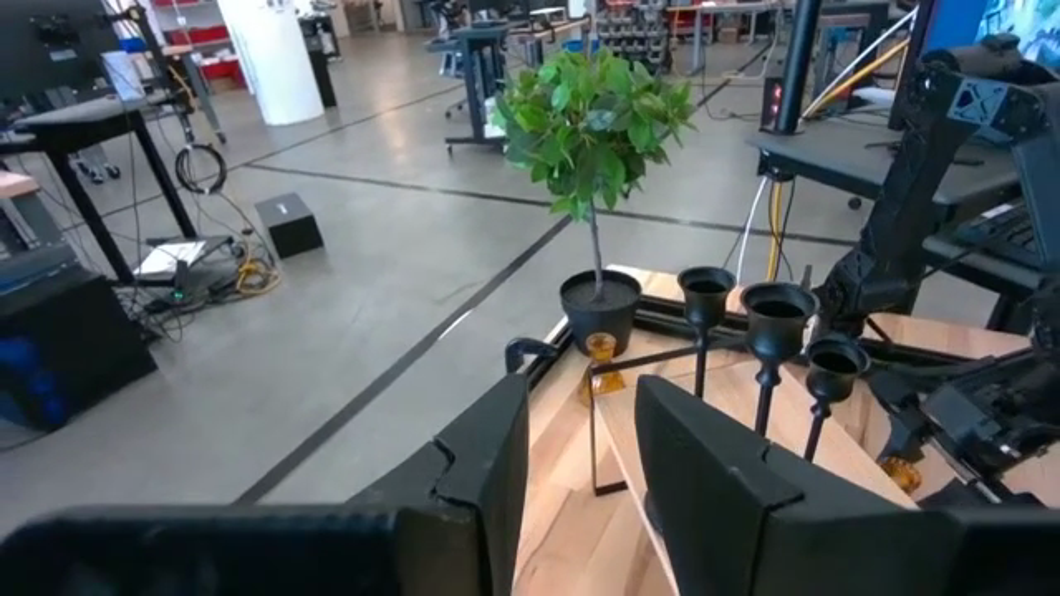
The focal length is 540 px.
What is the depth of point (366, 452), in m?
1.855
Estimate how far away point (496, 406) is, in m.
0.089
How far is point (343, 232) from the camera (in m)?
3.475
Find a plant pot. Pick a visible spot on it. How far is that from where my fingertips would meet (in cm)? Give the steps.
Where the fingertips would meet: at (584, 396), depth ≈ 11.0 cm
Plant pot: at (598, 317), depth ≈ 75.9 cm
Ahead = object depth - fingertip depth = 75.9 - 11.0 = 64.9 cm
Right of the fingertips ≈ 8.0 cm
Down from the fingertips ≈ 0.1 cm
Total distance = √(ahead² + right² + down²) = √(64.9² + 8.0² + 0.1²) = 65.4 cm
